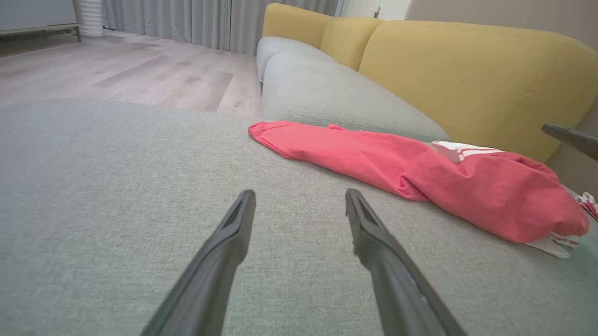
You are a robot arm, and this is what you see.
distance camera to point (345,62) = 171.6 centimeters.
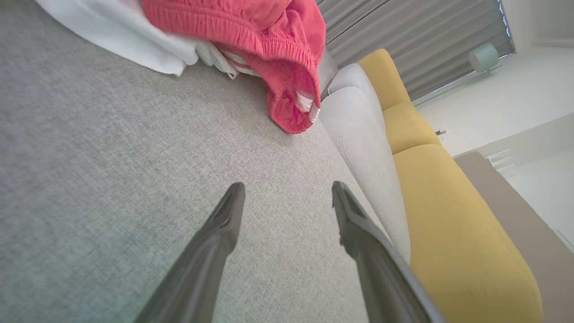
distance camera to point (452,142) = 189.1 centimeters.
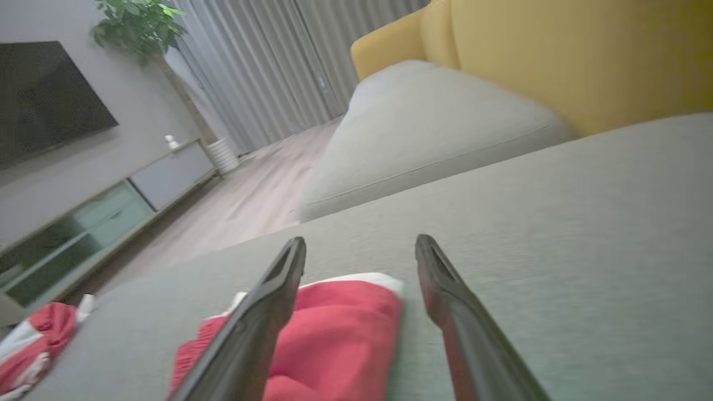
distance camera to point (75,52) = 209.9 centimeters.
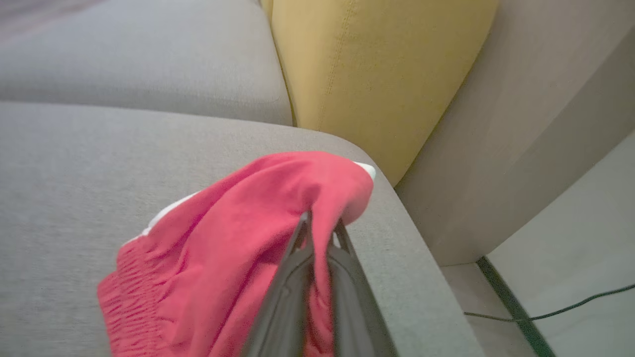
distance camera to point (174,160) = 25.9 centimeters.
